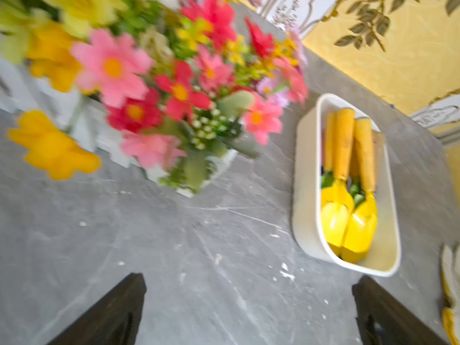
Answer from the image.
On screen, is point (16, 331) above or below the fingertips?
Below
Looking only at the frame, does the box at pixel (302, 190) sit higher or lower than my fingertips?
Higher
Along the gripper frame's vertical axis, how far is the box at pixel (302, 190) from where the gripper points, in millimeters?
82 millimeters down
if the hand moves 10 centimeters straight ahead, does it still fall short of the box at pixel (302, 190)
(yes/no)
Yes
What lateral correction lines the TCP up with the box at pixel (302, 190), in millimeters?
83 millimeters right
